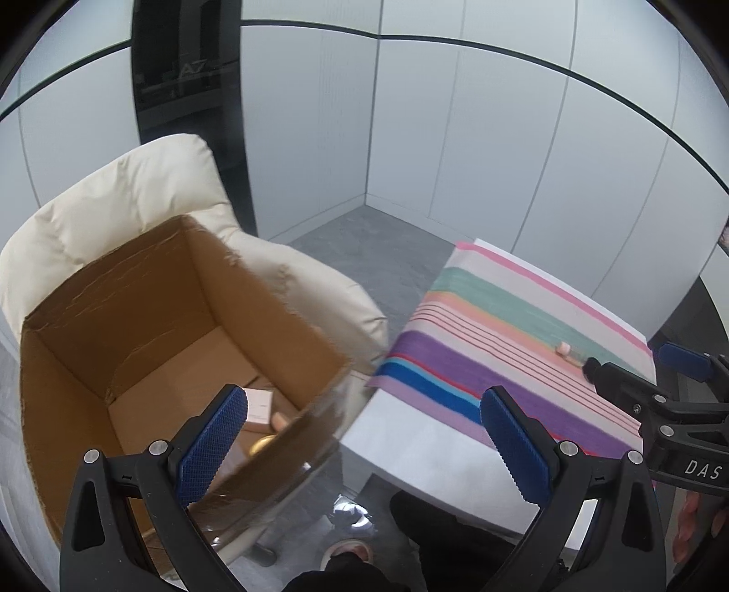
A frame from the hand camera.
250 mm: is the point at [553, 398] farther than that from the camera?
yep
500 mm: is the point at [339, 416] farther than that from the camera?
nope
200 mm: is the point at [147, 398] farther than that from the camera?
yep
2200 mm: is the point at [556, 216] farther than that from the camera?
nope
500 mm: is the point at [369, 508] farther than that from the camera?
yep
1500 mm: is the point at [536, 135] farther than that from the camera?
nope
